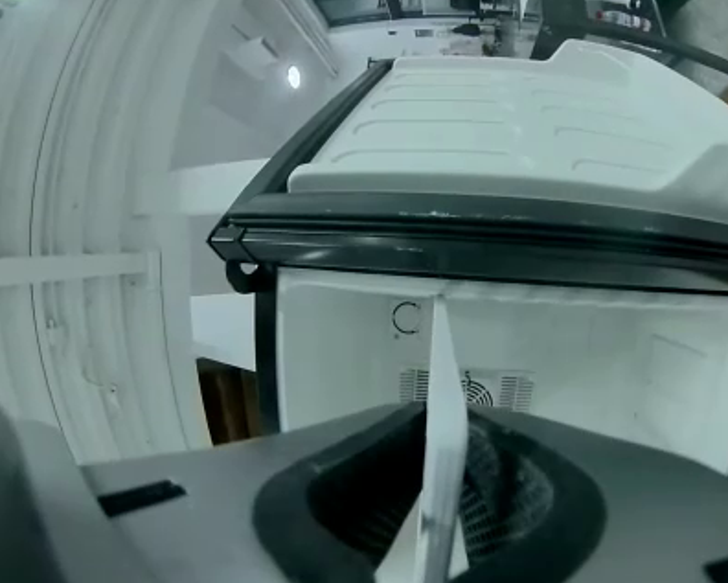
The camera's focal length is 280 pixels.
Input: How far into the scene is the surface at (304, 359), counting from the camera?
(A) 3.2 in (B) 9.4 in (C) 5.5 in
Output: (B)
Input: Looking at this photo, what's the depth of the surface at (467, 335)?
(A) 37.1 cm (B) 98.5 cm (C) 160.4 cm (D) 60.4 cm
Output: (A)
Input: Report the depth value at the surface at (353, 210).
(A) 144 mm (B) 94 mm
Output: (A)
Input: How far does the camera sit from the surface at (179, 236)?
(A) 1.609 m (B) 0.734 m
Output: (A)
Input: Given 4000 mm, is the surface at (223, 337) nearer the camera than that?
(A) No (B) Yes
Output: (B)
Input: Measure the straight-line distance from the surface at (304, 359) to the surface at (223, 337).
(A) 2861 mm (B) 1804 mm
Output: (B)
